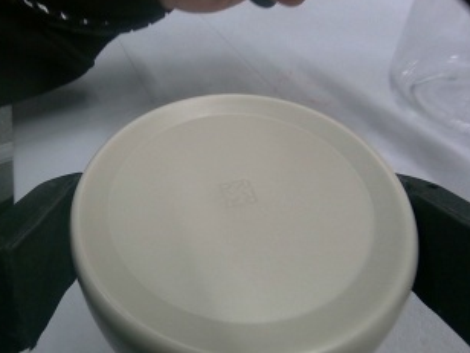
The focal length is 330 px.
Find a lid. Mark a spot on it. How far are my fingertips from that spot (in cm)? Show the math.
Where the fingertips would meet: pixel (228, 188), depth ≈ 11.2 cm
Lid: pixel (238, 208), depth ≈ 7.7 cm
Ahead = object depth − fingertip depth = 7.7 − 11.2 = -3.5 cm
Right of the fingertips ≈ 0.0 cm
Down from the fingertips ≈ 0.3 cm
Total distance = √(ahead² + right² + down²) = √((-3.5)² + 0.0² + 0.3²) = 3.5 cm
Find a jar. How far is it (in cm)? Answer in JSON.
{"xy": [467, 93], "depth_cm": 24.7}
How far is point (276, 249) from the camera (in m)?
0.07
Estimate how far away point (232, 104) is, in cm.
9.9
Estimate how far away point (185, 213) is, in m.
0.08
